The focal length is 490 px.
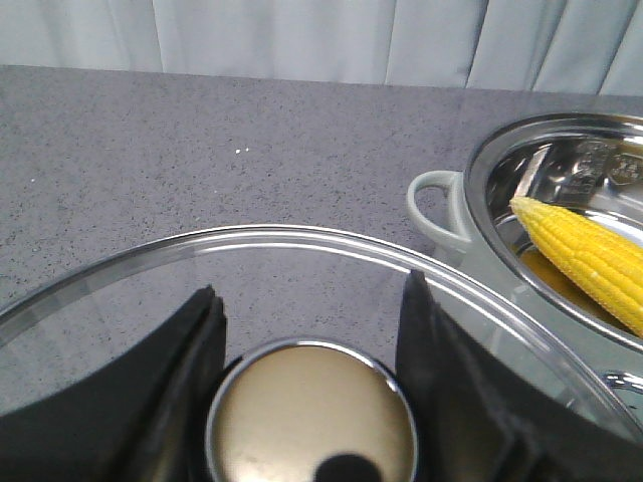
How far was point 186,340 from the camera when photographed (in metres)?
0.094

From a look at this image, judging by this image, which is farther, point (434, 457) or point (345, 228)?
point (345, 228)

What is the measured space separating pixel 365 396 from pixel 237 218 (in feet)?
1.329

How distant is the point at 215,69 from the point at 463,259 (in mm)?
522

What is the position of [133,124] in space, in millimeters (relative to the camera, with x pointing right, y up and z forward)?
(-234, 117, 612)

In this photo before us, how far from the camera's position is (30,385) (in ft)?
1.132

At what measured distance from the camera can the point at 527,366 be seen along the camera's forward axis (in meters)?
0.173

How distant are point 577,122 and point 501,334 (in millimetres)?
280

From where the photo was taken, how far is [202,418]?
0.097 meters

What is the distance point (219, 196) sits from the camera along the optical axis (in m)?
0.515

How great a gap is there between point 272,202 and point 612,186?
1.013 feet

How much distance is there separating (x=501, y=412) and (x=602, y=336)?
204 millimetres

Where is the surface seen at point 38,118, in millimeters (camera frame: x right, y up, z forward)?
(-349, 123, 612)

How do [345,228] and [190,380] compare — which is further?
[345,228]

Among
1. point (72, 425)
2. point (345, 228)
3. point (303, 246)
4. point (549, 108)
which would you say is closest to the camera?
point (72, 425)

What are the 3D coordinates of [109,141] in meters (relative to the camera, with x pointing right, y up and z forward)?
(-0.251, 0.091, 0.583)

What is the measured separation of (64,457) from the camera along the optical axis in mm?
58

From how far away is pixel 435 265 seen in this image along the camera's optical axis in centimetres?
20.5

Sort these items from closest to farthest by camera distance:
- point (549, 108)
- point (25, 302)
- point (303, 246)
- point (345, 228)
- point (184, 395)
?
point (184, 395) < point (25, 302) < point (303, 246) < point (345, 228) < point (549, 108)

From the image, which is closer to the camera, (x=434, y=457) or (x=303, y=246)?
(x=434, y=457)

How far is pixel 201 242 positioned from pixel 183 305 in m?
0.100

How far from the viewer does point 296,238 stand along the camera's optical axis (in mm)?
218

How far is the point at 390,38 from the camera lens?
0.664 meters
